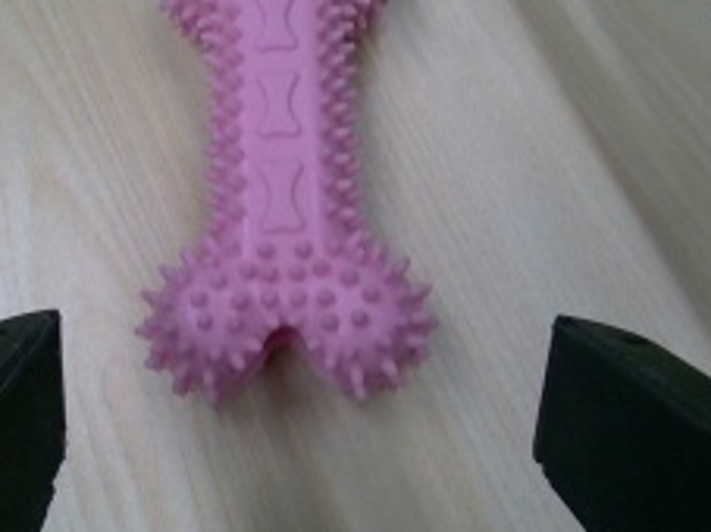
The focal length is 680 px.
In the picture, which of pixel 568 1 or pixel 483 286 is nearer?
pixel 483 286

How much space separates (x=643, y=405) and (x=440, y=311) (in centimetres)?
7.9

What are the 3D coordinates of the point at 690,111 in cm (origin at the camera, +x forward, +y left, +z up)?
(17.9, -7.8, 3.6)

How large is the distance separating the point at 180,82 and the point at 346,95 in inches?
1.97

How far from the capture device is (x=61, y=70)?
0.567ft

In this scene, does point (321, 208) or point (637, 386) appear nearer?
point (637, 386)

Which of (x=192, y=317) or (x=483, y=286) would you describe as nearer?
(x=192, y=317)

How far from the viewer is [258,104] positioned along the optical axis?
14.3 cm

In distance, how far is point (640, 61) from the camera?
0.183 meters

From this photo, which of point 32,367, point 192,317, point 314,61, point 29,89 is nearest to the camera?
point 32,367

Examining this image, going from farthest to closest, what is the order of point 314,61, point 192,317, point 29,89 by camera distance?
1. point 29,89
2. point 314,61
3. point 192,317

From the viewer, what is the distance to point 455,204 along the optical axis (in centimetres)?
16.9

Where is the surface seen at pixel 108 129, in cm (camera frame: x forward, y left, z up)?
(16.9, 6.3, 3.5)

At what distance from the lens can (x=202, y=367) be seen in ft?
0.419

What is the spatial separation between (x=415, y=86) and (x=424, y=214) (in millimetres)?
34

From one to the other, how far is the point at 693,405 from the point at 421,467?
3.18 inches

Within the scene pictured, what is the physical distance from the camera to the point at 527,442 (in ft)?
0.504

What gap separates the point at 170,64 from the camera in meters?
0.175

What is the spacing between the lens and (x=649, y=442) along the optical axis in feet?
0.269

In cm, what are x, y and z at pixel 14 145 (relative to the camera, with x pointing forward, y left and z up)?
(16.6, 8.8, 3.2)

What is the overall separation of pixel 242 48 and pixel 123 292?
2.44 inches

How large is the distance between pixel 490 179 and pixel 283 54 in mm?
58

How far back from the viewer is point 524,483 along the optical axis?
0.151 metres
